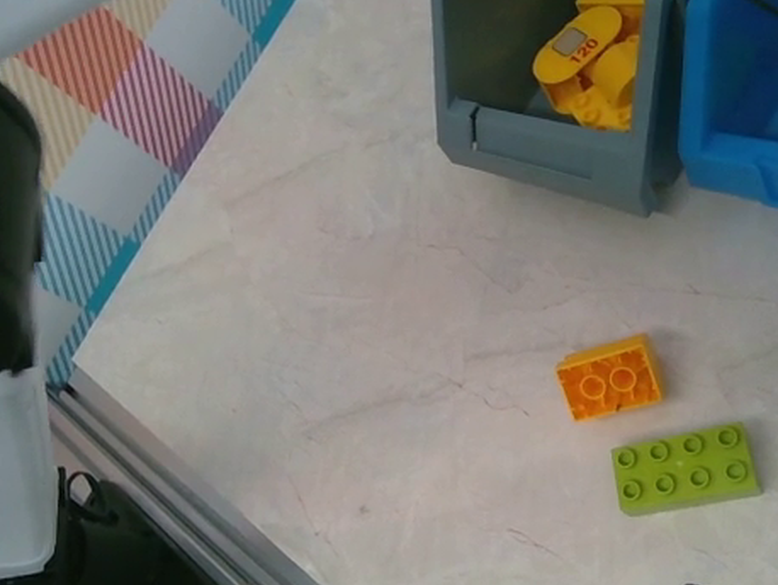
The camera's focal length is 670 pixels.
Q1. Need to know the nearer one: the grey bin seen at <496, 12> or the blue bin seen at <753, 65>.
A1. The blue bin.

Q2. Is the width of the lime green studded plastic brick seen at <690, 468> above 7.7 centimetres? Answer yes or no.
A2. No.

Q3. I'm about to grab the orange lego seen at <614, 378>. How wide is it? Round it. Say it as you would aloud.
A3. Five centimetres.

